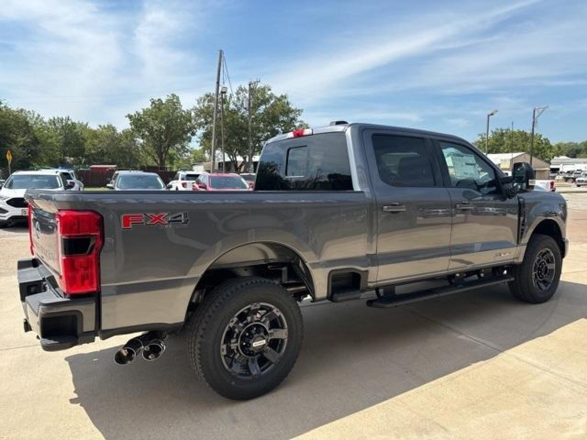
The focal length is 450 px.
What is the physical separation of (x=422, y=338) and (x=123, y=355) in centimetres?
285

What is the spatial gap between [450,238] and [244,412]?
2542mm

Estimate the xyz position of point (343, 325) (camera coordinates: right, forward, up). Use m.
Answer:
(0.54, 4.91, -1.14)

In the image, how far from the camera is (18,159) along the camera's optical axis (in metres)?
45.8

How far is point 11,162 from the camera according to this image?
145 feet

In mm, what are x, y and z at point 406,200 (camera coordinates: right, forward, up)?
(993, 3992, 174)

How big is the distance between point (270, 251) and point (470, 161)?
2654 mm

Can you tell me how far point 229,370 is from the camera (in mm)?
3160

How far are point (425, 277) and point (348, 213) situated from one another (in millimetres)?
1232

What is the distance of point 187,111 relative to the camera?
5722 cm

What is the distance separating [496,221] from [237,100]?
140 ft

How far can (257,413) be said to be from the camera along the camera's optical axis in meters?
3.11

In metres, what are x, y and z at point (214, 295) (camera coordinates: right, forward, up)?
(-0.54, 3.10, -0.52)

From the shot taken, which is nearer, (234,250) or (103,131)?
(234,250)

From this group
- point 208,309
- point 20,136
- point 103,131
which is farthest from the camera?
point 103,131

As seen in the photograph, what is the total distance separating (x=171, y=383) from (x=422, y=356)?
7.14ft

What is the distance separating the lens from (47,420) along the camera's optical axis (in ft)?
9.87

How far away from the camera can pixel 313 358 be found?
4035mm

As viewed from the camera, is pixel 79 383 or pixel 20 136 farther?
pixel 20 136

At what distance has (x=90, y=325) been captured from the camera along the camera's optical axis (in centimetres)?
267

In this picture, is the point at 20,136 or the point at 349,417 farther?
the point at 20,136

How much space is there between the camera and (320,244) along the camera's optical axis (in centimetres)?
347

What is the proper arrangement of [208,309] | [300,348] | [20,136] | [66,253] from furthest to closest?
[20,136]
[300,348]
[208,309]
[66,253]
